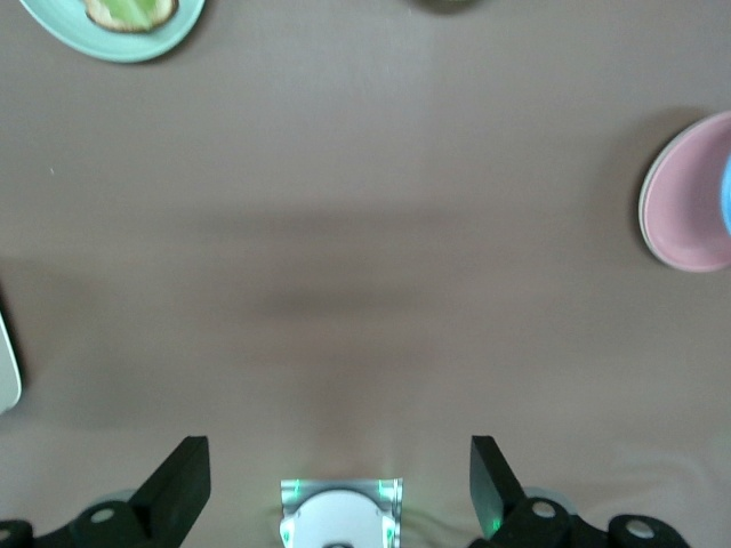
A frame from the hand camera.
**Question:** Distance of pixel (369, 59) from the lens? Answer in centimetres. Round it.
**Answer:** 49 centimetres

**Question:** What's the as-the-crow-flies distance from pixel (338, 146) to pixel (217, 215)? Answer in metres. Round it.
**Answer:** 0.17 metres

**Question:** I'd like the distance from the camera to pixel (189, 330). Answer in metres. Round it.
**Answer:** 0.59 metres

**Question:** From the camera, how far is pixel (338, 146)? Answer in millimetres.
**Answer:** 520 millimetres

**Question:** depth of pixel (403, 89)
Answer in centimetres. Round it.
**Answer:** 50 centimetres

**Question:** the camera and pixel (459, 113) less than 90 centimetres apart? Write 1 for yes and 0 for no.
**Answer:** 1

